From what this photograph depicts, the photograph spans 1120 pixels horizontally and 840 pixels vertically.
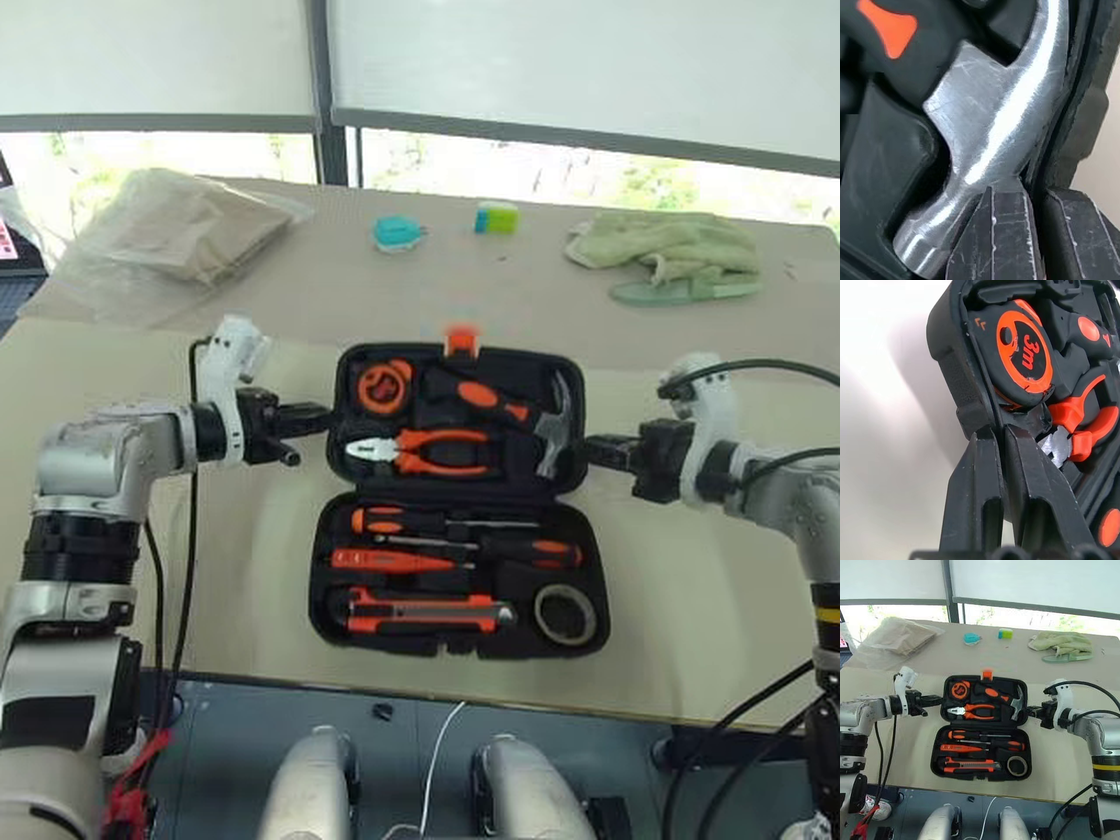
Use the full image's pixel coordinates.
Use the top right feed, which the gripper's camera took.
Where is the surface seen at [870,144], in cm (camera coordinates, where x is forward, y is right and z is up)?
(10.1, -2.5, -0.1)

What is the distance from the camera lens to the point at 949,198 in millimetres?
94

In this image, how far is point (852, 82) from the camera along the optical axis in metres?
0.106

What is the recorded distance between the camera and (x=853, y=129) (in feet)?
0.358

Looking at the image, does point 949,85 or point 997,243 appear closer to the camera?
point 997,243

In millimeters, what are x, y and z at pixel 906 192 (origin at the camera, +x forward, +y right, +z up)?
(98, -16, -12)

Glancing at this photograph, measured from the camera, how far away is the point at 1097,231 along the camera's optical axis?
0.066m

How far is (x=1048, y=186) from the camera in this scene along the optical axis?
0.088m

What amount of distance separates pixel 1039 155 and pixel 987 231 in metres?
0.025

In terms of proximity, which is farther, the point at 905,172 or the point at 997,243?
the point at 905,172

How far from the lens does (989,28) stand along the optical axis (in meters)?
0.092

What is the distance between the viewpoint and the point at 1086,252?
0.061 m

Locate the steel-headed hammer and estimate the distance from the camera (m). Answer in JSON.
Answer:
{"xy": [997, 131], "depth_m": 0.087}

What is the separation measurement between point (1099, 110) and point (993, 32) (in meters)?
0.027

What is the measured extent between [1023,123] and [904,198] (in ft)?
0.108

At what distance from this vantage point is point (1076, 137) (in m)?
0.088

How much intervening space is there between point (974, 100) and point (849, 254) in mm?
51

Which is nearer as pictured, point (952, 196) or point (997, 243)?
point (997, 243)
